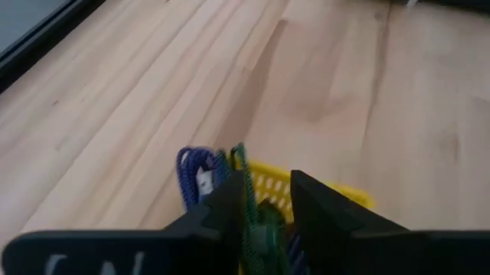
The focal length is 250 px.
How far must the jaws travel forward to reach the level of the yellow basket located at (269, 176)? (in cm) 5.9
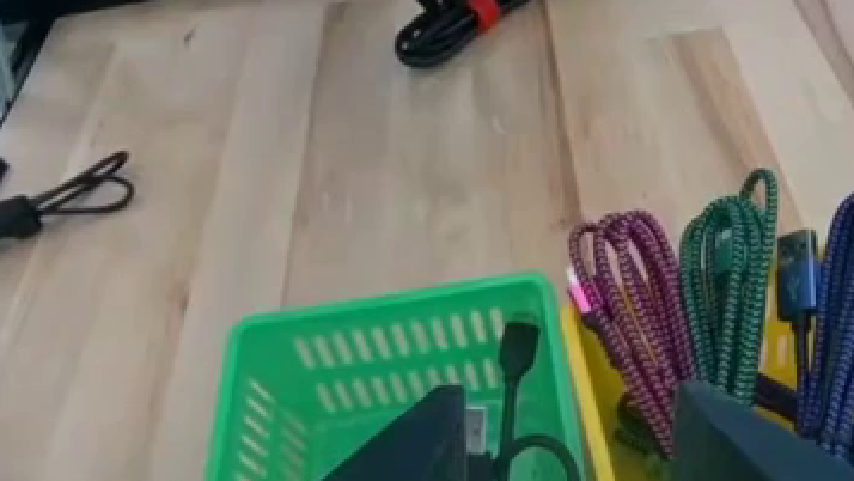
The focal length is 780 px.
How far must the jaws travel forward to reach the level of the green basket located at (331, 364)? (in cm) 15.8
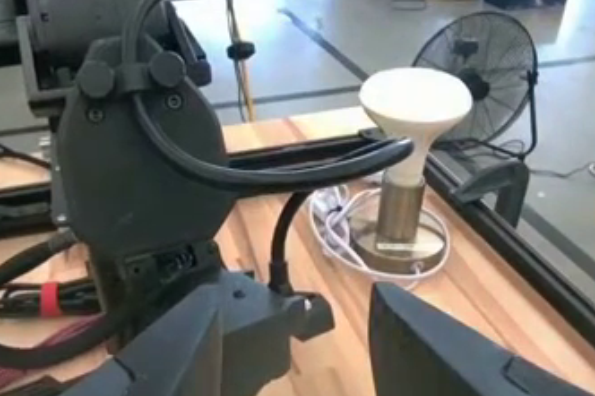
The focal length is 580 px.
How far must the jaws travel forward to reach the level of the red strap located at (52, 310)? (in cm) 34.5
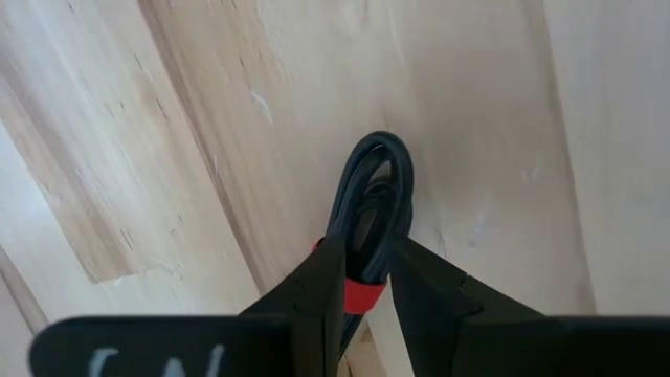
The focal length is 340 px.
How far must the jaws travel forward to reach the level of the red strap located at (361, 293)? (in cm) 1.3
